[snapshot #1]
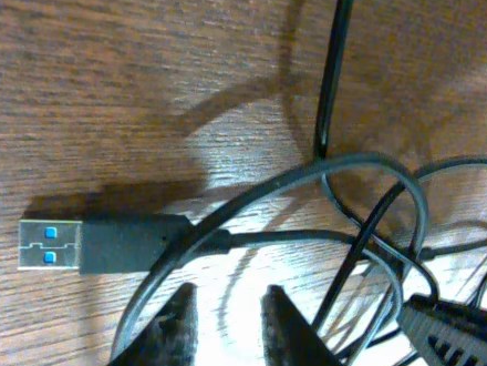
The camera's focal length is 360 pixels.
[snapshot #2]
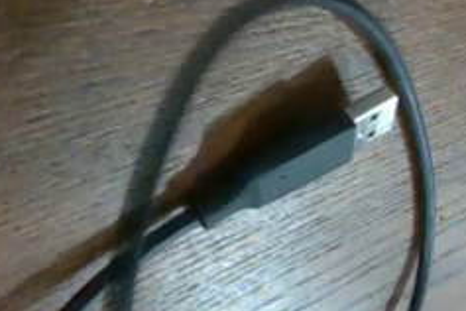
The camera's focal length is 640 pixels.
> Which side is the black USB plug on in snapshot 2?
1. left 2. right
2.
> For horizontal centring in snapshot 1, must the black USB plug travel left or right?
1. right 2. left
1.
